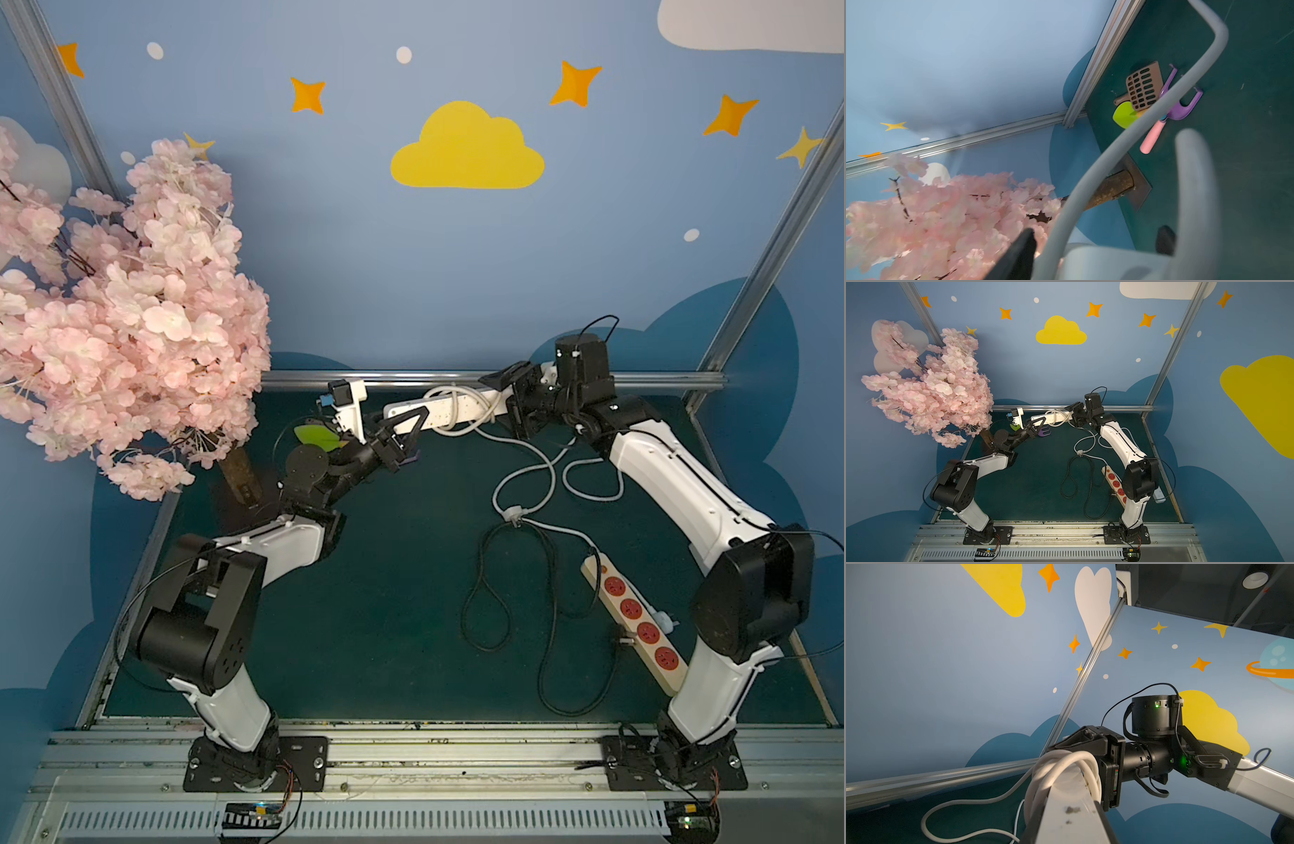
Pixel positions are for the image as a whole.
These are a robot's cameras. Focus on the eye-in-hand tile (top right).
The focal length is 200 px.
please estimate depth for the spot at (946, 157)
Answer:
~0.707 m
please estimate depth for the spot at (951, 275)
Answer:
~0.360 m
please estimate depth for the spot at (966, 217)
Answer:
~0.440 m
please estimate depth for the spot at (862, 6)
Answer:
~0.274 m
